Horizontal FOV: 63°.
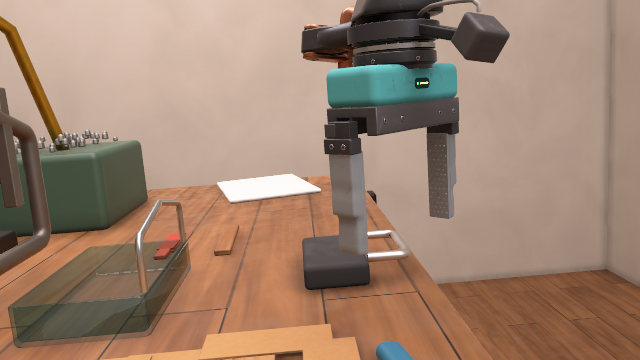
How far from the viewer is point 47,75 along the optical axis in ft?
8.10

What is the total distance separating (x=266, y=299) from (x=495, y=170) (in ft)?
7.36

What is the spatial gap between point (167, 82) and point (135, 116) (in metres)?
0.23

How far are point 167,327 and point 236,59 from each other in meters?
2.08

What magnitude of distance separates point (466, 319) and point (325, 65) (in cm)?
132.8

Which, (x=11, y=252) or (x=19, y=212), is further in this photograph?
(x=19, y=212)

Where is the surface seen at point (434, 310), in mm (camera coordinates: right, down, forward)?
(120, 137, 554)

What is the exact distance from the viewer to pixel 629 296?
2400 mm

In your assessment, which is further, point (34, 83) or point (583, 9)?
point (583, 9)

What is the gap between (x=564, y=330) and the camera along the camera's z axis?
2.12 metres

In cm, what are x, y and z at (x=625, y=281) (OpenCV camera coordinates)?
(149.5, 49.7, 257.4)

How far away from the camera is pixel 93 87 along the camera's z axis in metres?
2.49

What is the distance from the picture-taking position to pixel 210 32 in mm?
2473

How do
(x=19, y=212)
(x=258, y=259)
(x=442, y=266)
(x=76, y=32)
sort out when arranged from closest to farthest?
1. (x=258, y=259)
2. (x=19, y=212)
3. (x=76, y=32)
4. (x=442, y=266)

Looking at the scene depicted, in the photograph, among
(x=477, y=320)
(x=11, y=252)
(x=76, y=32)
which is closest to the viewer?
(x=11, y=252)

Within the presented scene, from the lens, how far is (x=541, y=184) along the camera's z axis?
2666 millimetres

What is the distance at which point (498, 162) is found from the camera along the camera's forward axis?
263.7 cm

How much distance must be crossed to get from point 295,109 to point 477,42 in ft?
7.39

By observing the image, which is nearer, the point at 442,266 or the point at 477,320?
the point at 477,320

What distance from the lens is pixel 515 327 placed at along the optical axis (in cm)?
218.2

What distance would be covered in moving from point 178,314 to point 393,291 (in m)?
0.25

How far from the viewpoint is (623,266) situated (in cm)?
260.7

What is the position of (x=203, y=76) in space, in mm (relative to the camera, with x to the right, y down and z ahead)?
(-554, -492, 2504)
